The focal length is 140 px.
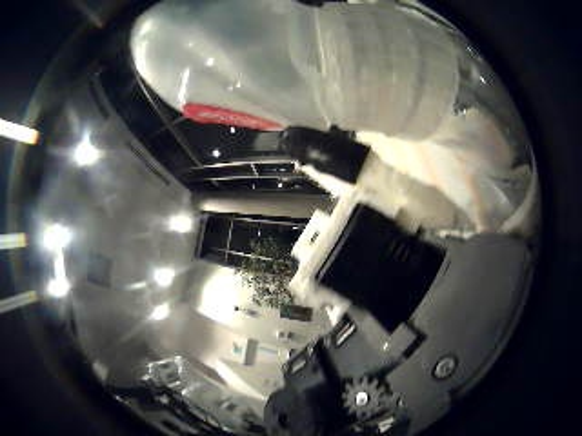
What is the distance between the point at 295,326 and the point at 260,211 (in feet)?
9.337

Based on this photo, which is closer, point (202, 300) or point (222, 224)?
point (202, 300)

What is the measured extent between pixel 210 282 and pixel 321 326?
3.194m

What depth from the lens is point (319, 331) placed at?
2486 millimetres

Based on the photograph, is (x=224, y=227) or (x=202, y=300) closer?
(x=202, y=300)

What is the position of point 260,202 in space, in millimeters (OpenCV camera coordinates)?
(-641, -293, 3234)

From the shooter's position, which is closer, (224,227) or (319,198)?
(319,198)

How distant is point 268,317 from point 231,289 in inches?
47.51

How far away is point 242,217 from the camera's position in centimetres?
450.6

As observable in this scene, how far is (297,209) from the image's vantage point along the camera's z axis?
3.099 meters

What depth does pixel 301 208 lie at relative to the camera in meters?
3.076

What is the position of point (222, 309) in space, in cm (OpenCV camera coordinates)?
(-173.9, 253.3, 301.1)

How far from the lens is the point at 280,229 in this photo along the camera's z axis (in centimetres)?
431.3

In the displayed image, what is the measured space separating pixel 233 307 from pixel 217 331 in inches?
37.58

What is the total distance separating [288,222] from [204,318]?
3.822m

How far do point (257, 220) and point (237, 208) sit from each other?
1073 mm

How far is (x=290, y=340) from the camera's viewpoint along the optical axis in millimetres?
2467

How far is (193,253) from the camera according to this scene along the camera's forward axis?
3.889 metres

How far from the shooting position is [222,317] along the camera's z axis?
2.914 m

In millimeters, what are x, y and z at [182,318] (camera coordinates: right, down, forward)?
(-3252, 3219, 2886)

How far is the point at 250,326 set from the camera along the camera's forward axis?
2.746 metres
